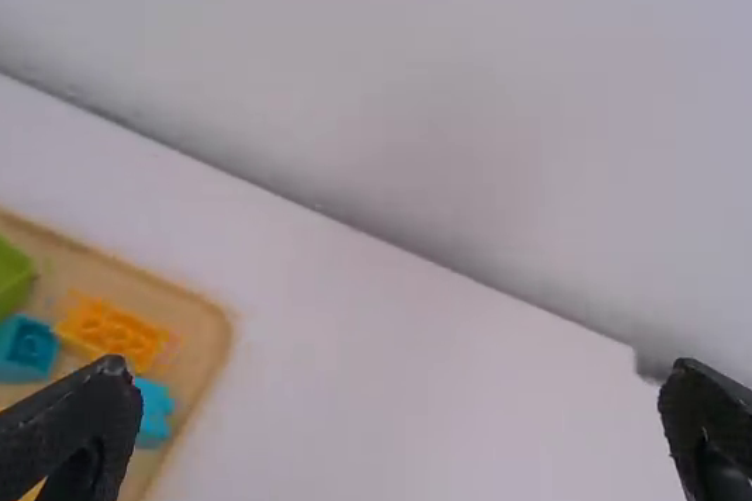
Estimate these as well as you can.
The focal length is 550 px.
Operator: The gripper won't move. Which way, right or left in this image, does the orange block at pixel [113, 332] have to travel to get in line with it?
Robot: Right
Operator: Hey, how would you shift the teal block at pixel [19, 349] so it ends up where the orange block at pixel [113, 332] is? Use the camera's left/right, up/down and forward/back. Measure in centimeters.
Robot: Right: 4.4 centimetres, up: 0.4 centimetres, forward: 2.7 centimetres
